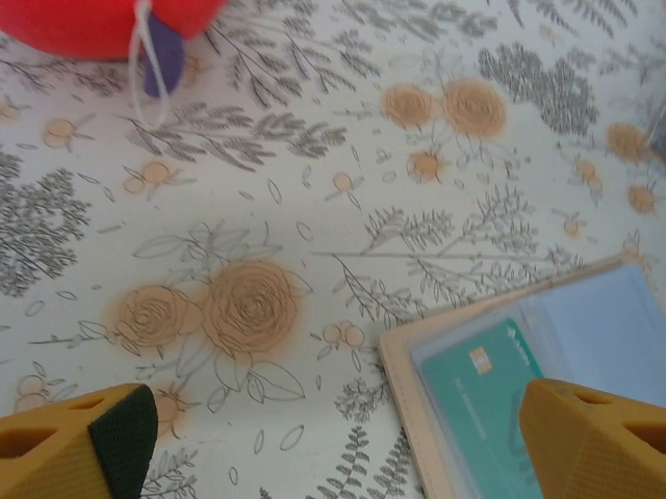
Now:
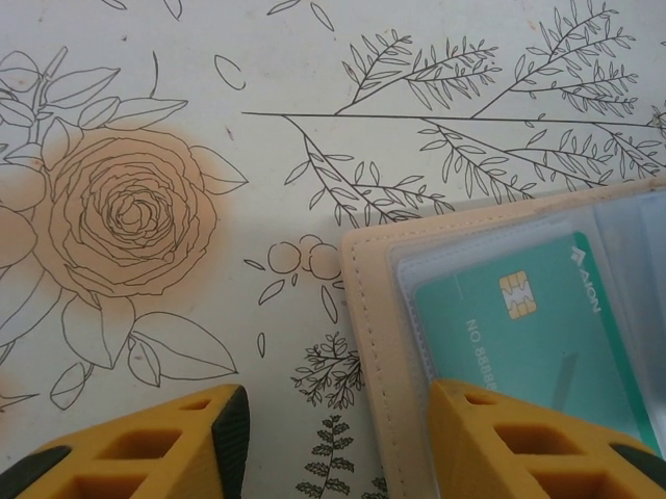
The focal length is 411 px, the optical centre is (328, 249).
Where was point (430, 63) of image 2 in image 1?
[413, 225]
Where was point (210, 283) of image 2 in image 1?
[292, 346]
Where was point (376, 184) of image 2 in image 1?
[383, 293]
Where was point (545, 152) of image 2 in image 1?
[482, 275]
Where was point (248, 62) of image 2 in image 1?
[314, 226]
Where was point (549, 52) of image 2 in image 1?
[483, 217]
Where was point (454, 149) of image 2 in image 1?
[427, 273]
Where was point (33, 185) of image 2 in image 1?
[204, 290]
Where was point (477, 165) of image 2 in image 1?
[441, 283]
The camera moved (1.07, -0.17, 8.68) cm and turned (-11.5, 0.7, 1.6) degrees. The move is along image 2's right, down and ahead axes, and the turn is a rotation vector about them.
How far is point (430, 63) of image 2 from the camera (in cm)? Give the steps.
Match in image 1: (413, 225)
Lens distortion: small
With the camera's turn undone = (413, 225) rotated by (11.5, -0.7, -1.6) degrees = (409, 138)
Disparity in y = 138 − 63 = 75 px
Pixels from centre = 138 − 249 = -111 px
Depth = (focal length × move down − pixels from centre × move ahead) ÷ disparity = (411 × (-0.17) − (-111) × 8.68) ÷ 75 = (-69.87 − (-963.48)) ÷ 75 = 893.61 ÷ 75 = 11.9 cm
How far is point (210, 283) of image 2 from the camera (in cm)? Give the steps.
Match in image 1: (292, 346)
Lens distortion: small
With the camera's turn undone = (292, 346) rotated by (11.5, -0.7, -1.6) degrees = (289, 263)
Disparity in x = 289 − 210 = 79 px
Pixels from centre = 289 − 328 = -39 px
Depth = (focal length × move right − pixels from centre × move ahead) ÷ disparity = (411 × 1.07 − (-39) × 8.68) ÷ 79 = (439.77 − (-338.52)) ÷ 79 = 778.29 ÷ 79 = 9.9 cm
